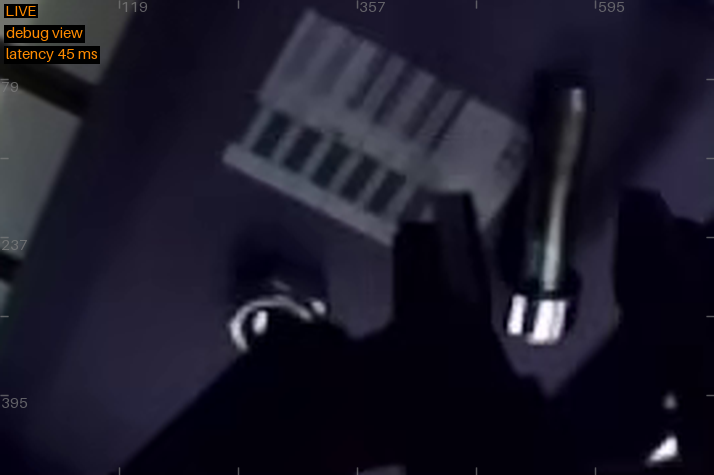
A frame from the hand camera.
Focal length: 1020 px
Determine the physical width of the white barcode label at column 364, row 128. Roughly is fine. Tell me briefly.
Around 5 centimetres, I'd say.
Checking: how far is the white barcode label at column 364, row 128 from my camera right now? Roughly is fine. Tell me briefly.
19 centimetres or so.
